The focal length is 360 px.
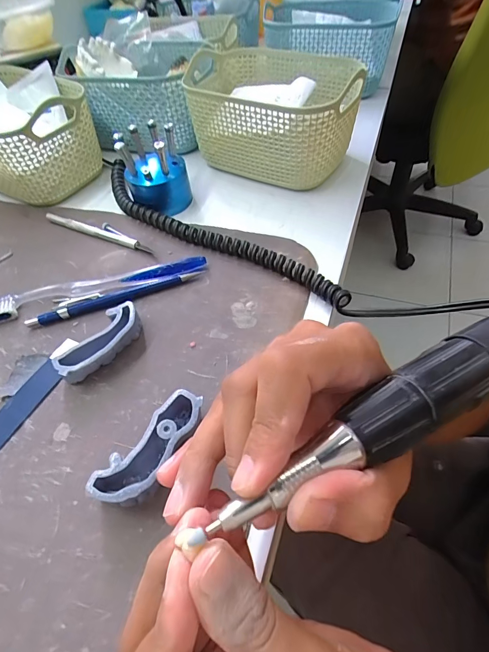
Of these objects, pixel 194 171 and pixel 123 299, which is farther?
pixel 194 171

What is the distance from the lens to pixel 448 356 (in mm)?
145

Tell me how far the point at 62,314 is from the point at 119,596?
190mm

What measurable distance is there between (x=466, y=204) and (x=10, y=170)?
164.0 centimetres

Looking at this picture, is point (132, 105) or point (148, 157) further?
point (132, 105)

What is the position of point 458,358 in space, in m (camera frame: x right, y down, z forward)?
(0.086, 0.013, 0.144)

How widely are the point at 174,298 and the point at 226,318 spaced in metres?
0.048

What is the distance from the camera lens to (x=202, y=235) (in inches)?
12.42

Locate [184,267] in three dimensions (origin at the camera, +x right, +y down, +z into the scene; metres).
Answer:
(-0.049, -0.048, 0.295)

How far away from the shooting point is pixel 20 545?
0.186 meters

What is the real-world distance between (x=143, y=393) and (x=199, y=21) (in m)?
0.538

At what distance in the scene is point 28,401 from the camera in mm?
238

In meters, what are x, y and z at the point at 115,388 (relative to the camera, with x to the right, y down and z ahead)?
(-0.086, 0.042, 0.239)

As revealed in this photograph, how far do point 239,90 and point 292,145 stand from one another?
0.144 metres

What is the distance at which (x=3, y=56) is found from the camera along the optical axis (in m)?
0.466

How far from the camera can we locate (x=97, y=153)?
39.8 centimetres

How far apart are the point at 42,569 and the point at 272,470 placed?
14.7 cm

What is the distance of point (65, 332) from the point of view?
0.894 ft

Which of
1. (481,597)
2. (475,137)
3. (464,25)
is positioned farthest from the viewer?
(475,137)

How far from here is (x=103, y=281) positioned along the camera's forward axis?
0.292 m

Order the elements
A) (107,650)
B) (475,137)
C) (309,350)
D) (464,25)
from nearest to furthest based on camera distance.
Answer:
1. (309,350)
2. (107,650)
3. (464,25)
4. (475,137)

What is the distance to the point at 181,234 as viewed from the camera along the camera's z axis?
0.326m

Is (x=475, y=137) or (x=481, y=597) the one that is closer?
(x=481, y=597)
